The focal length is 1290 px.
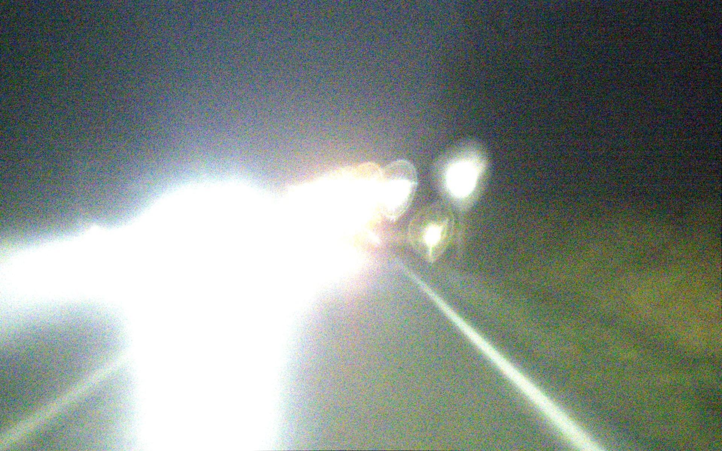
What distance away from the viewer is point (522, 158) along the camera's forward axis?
35.9 meters

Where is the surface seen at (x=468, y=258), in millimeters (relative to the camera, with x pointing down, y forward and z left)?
(1048, 36132, -3072)

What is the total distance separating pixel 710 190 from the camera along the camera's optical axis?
89.5 feet

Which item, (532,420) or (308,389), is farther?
(308,389)

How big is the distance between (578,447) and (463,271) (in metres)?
27.6

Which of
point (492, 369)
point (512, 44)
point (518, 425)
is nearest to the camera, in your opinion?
point (518, 425)

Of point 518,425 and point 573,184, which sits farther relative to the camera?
point 573,184

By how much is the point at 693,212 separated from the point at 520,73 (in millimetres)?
9190

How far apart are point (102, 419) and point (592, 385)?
4.49 metres

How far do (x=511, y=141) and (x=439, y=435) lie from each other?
27.8m

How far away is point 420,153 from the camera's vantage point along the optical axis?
36.2 m

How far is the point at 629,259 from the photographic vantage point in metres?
27.3

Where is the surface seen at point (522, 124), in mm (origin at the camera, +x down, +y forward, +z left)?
(-2653, 35800, -4565)

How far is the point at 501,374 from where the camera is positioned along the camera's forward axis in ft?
38.9

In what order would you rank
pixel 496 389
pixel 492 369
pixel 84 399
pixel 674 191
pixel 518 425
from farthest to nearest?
pixel 674 191
pixel 492 369
pixel 496 389
pixel 84 399
pixel 518 425

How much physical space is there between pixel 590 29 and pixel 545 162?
7652 mm

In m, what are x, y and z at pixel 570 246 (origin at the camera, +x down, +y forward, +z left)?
(0.65, 32.38, -5.32)

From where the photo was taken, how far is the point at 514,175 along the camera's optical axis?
3590cm

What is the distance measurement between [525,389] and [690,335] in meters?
5.70

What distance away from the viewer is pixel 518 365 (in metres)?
12.5

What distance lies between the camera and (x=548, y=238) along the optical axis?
35.8 metres

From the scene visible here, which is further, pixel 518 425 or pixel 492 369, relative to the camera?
pixel 492 369

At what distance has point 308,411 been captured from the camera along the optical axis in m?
9.63
